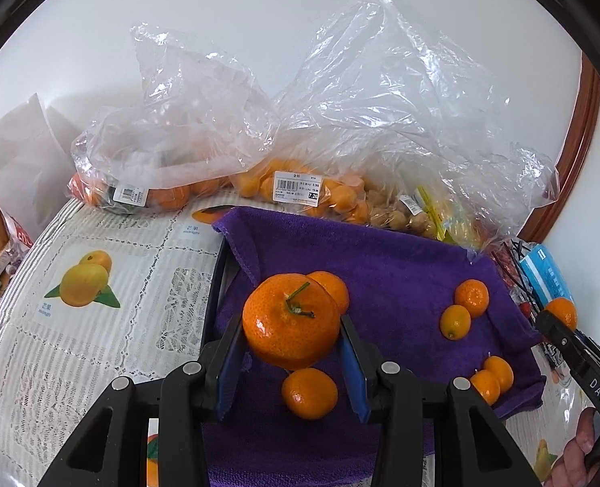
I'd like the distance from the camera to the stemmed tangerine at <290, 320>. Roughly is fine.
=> 9 cm
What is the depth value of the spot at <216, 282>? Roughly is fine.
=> 16 cm
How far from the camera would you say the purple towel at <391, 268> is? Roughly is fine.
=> 26 cm
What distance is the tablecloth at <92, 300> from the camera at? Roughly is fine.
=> 15 cm
